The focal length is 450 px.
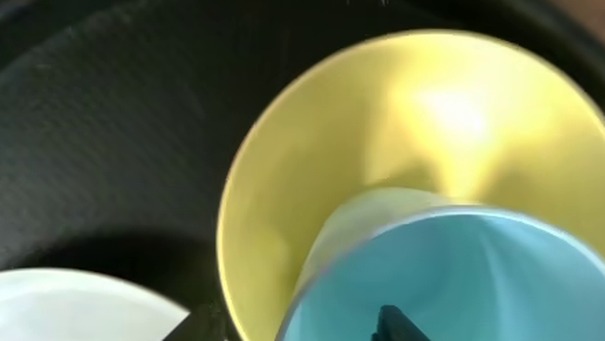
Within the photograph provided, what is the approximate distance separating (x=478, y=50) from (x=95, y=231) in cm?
15.3

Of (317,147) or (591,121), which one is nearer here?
(591,121)

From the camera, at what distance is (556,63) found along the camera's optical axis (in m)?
0.160

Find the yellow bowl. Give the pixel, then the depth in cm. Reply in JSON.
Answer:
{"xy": [436, 135], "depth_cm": 15.9}

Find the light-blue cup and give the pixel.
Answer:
[479, 315]

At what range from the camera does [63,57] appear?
0.551 feet

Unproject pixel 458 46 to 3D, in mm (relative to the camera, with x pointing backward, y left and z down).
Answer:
(-127, -45, -36)

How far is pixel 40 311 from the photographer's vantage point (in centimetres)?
17.0

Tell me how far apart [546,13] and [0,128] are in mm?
207

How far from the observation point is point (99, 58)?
16.9cm

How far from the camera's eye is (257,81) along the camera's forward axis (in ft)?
0.558

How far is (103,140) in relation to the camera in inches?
6.78

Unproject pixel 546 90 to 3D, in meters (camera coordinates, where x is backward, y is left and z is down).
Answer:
(-0.127, -0.070, -0.023)

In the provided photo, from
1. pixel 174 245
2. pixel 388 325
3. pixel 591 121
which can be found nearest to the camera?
pixel 388 325

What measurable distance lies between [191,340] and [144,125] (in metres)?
0.115

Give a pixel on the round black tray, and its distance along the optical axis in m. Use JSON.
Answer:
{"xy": [66, 95], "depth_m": 0.170}

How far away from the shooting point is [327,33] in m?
0.168

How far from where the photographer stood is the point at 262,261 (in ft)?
0.491

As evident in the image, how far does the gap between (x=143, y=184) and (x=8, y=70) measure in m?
0.067

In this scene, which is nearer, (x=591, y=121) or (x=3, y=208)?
(x=591, y=121)
